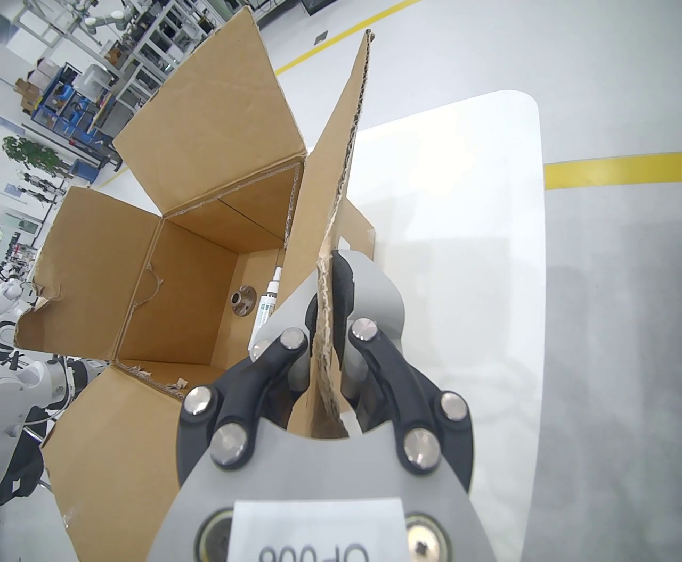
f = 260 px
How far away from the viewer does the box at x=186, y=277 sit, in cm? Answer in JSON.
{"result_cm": 43.6}
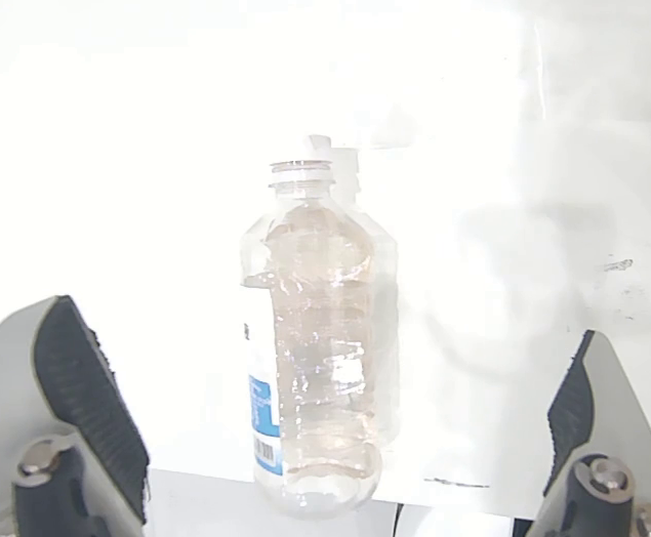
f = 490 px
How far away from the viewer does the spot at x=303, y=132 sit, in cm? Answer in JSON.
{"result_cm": 26.2}
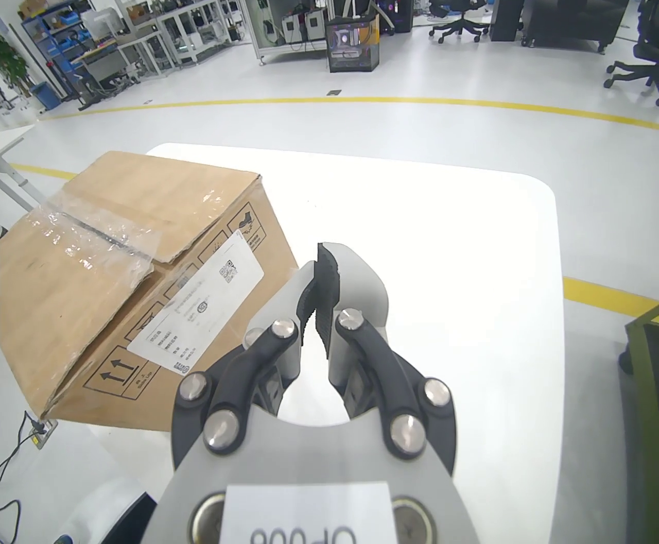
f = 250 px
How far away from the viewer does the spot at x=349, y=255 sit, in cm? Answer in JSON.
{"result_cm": 11.1}
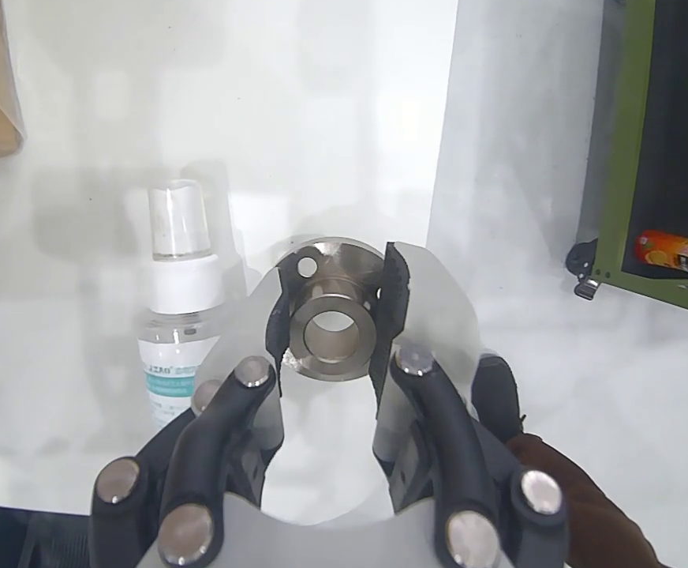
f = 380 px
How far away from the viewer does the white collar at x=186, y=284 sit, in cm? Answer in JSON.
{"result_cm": 13.6}
